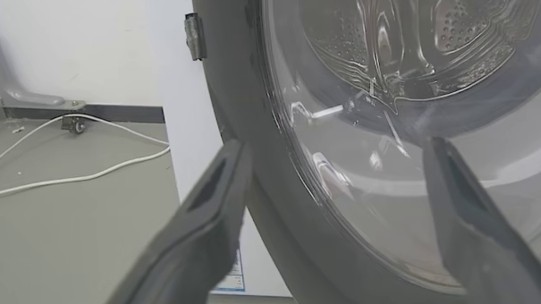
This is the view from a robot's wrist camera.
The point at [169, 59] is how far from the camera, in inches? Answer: 20.1 in
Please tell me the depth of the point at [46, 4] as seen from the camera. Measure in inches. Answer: 45.3 in
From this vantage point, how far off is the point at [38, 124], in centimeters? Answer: 131.9 cm
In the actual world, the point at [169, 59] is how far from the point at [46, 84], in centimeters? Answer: 91.1 cm
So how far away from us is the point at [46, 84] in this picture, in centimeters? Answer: 127.7 cm
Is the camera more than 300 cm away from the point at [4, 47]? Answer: no
